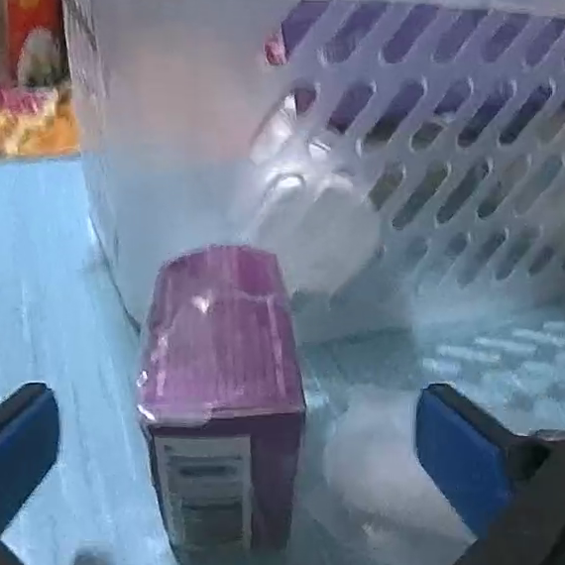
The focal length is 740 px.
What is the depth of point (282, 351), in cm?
14.1
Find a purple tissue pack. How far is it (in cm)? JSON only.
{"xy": [220, 394], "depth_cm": 13.0}
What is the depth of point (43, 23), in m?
2.432
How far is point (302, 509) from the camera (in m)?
0.169
